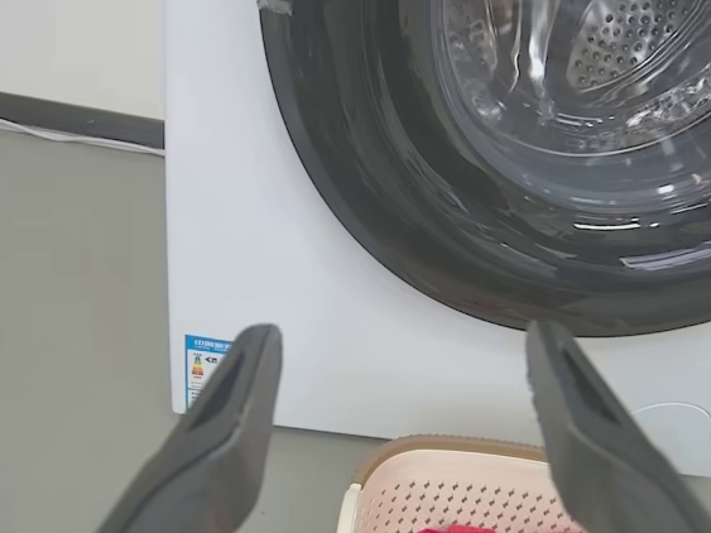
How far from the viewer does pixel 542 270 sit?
48.2 cm

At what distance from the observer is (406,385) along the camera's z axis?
0.570m

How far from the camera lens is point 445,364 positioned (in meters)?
0.552

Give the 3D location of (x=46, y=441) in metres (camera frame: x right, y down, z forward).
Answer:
(-0.282, 0.161, 0.584)

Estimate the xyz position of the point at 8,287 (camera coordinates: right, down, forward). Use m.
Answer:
(-0.390, 0.024, 0.731)

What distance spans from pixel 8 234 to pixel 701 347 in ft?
2.613

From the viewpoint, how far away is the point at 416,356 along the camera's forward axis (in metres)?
0.544

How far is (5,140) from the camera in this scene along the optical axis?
3.185ft

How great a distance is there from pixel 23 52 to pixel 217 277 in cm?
63.6

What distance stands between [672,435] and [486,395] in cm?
20.2

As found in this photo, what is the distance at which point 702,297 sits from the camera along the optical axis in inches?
18.59

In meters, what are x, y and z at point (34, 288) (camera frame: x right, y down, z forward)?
(-0.364, 0.026, 0.738)

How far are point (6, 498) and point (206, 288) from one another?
0.250 meters

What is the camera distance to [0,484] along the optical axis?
1.787 ft

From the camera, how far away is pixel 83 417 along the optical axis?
0.613 meters

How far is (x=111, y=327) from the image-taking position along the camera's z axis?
712 millimetres

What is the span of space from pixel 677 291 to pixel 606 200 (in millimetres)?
93

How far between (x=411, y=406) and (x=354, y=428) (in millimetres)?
64
